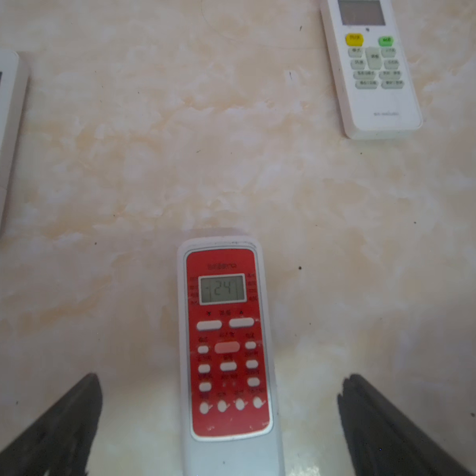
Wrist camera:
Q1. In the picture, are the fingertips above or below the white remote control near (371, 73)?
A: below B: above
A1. A: below

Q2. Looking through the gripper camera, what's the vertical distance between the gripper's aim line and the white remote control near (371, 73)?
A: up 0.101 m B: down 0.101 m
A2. A: up 0.101 m

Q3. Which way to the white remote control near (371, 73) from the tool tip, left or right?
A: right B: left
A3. A: right

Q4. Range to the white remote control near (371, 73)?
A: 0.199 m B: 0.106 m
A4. A: 0.199 m

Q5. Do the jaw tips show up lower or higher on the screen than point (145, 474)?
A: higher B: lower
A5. A: higher

